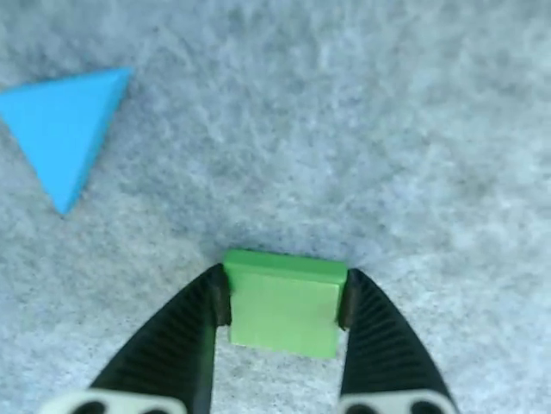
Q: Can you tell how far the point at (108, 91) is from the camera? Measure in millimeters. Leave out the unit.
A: 87
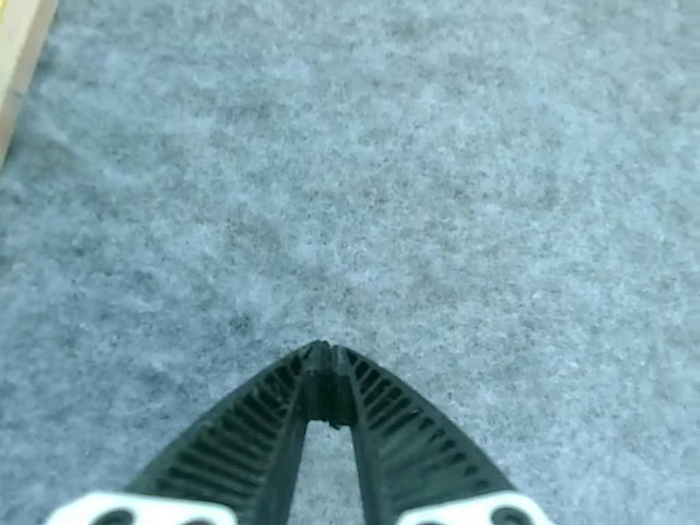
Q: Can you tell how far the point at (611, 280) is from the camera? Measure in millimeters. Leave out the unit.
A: 161
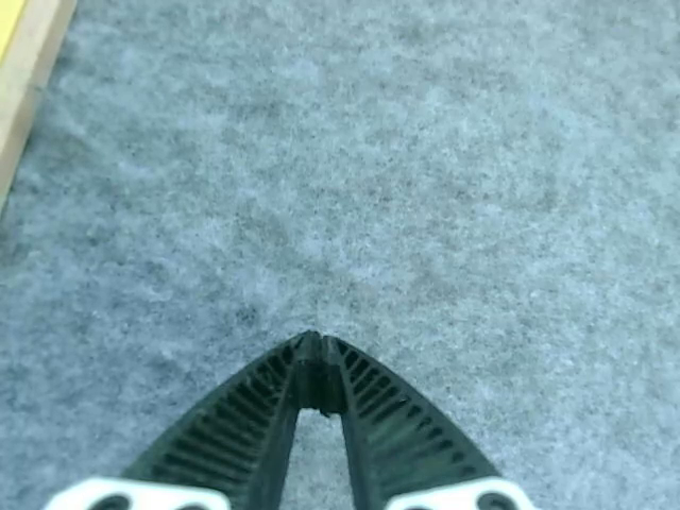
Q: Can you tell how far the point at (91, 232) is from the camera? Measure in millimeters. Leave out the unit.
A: 143
